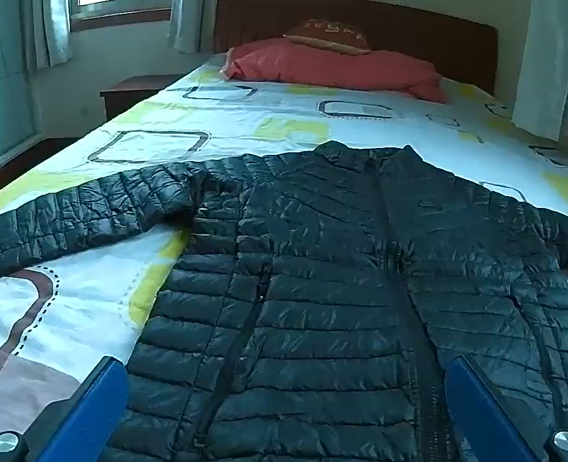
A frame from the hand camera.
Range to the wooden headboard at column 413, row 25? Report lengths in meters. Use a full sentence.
The depth of the wooden headboard at column 413, row 25 is 1.672 meters.
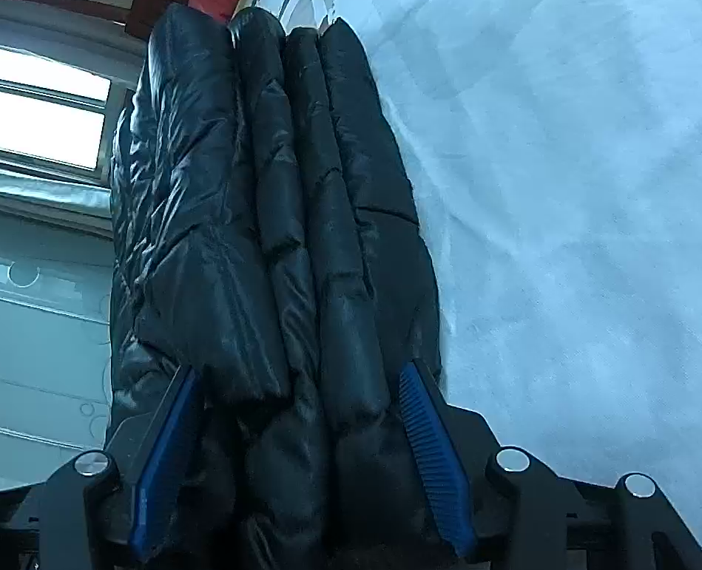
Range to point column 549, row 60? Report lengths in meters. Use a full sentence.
The depth of point column 549, row 60 is 0.117 meters.
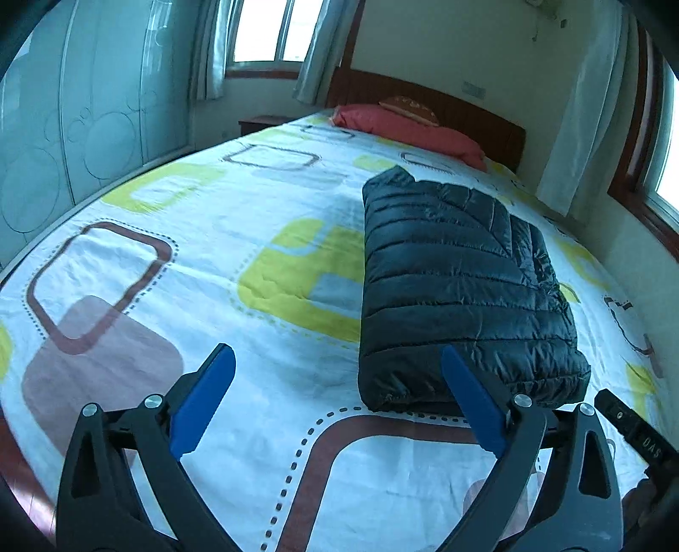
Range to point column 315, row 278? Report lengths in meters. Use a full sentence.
The depth of point column 315, row 278 is 0.316 meters.
